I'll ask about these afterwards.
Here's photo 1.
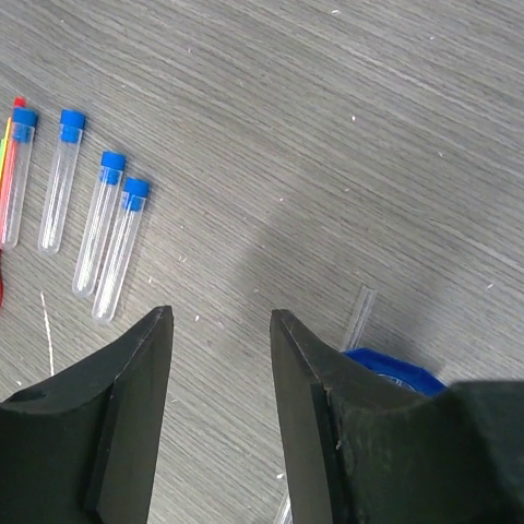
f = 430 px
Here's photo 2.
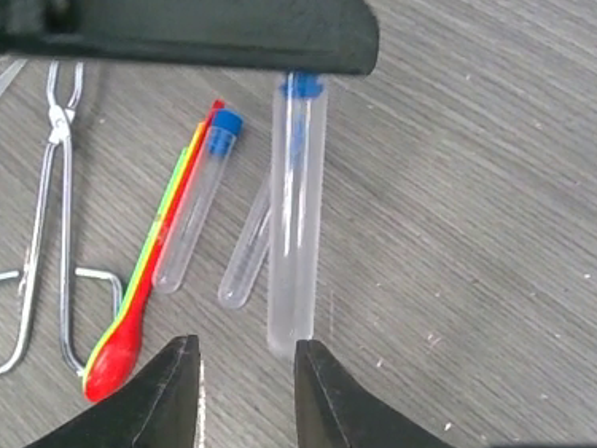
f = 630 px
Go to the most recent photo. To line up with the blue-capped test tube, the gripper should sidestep left.
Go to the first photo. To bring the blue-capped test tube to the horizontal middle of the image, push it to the right.
